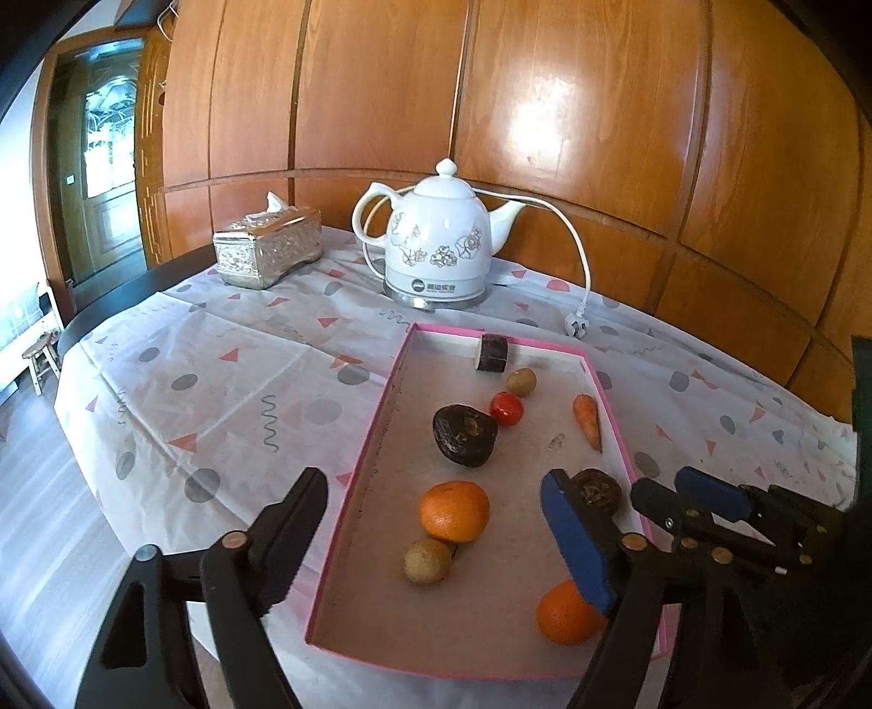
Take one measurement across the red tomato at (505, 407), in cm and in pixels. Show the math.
Physical span ≈ 2.8 cm
Endpoints: (494, 396), (519, 421)
Span in the image = √((519 - 494)² + (421 - 396)²) = 35 px
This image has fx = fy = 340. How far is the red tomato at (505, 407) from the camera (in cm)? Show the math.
Distance from the camera = focal length · physical span / span in the image = 340 · 2.8 / 35 = 27.2 cm
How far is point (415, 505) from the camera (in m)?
0.201
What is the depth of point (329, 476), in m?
0.214
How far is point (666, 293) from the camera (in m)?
0.436
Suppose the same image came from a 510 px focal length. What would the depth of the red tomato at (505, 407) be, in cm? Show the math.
Distance from the camera = focal length · physical span / span in the image = 510 · 2.8 / 35 = 40.8 cm
